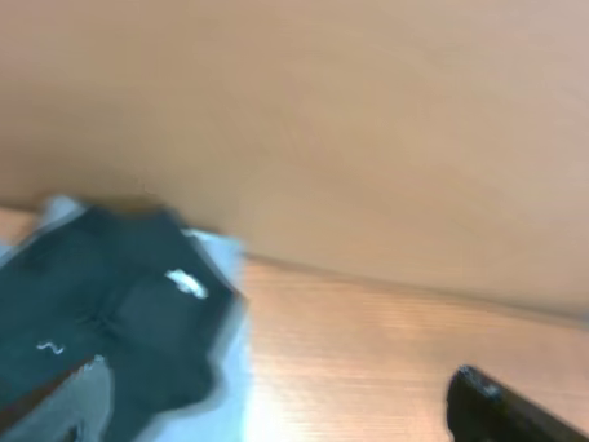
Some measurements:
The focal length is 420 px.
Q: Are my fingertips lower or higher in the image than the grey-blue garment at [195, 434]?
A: higher
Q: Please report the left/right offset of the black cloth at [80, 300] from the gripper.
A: 15 centimeters to the left
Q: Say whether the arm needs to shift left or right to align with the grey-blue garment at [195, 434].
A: left
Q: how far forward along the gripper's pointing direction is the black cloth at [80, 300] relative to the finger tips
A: 19 centimeters
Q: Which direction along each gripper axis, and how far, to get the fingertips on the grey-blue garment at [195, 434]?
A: 8 centimeters to the left, 25 centimeters down, 18 centimeters forward
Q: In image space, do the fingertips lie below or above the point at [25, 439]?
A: above
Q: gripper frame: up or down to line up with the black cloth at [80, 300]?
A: down
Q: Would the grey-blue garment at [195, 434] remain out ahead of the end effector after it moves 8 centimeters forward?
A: yes
